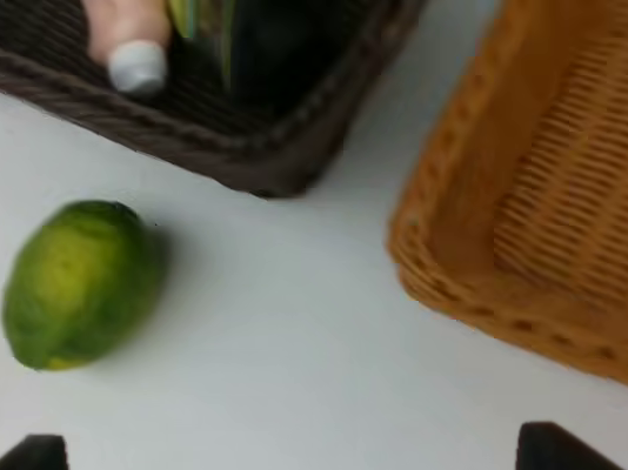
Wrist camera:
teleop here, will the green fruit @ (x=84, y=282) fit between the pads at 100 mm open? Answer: Yep
